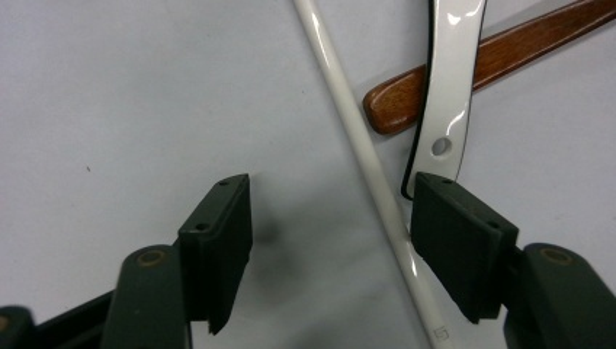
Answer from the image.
the white spoon located at (452, 80) observed depth ... 95 mm
the wooden spoon located at (510, 50) range from camera ... 101 mm
more remote of the white chopstick located at (349, 122) and the spot at pixel (568, 271) ... the white chopstick located at (349, 122)
the spot at pixel (302, 277) distance to camera ... 114 mm
true distance the white spoon located at (452, 80) to the white chopstick located at (349, 122) ... 34 mm
the spot at pixel (467, 98) to the wooden spoon located at (510, 50) dist ... 25 mm
the spot at pixel (445, 159) depth from viewpoint ... 103 mm
